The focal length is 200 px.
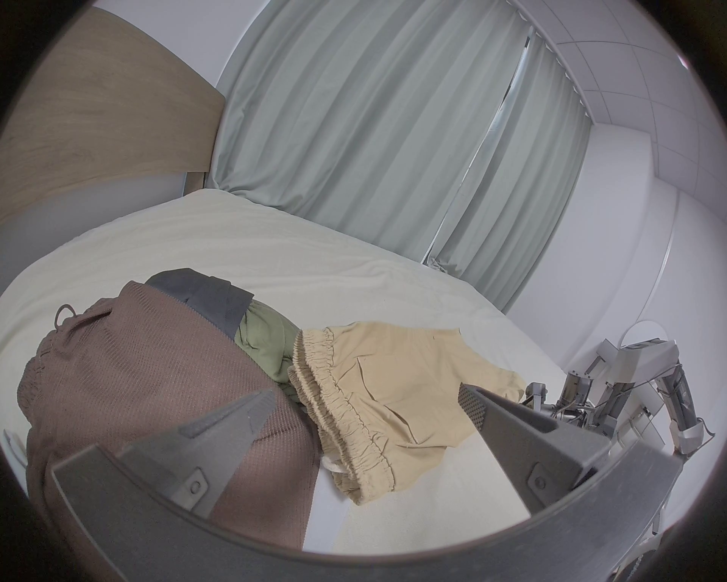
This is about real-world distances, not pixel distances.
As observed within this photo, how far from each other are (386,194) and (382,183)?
6.9 cm

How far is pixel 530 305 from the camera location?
164.3cm

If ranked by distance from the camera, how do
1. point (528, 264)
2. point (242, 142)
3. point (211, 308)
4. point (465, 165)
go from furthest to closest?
point (528, 264)
point (465, 165)
point (242, 142)
point (211, 308)

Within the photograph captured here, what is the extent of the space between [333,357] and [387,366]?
0.343 ft

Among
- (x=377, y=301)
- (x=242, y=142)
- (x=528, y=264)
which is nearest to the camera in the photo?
(x=377, y=301)

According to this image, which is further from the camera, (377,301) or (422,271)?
(422,271)

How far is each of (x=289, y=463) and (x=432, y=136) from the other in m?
1.38

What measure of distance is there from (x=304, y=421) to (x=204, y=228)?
1.717 feet

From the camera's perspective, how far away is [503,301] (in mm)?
1786

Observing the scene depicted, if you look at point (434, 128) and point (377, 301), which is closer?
point (377, 301)

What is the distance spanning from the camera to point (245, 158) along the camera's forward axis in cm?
77.5

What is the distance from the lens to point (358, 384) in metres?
0.20

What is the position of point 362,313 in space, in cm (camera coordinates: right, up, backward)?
(-0.2, -4.7, -41.0)

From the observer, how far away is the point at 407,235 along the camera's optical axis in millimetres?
1259

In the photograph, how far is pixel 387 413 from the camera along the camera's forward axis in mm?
172

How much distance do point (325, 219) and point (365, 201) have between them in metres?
0.26

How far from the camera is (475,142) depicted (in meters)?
0.97

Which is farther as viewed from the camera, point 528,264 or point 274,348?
point 528,264

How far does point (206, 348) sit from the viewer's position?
0.15 metres

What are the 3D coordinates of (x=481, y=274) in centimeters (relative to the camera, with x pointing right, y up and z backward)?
(104.6, 14.9, -158.1)

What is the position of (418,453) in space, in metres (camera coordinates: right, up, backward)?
(0.052, -0.151, -0.146)

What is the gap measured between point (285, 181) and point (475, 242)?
137.6 centimetres

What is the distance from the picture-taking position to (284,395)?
0.17 meters
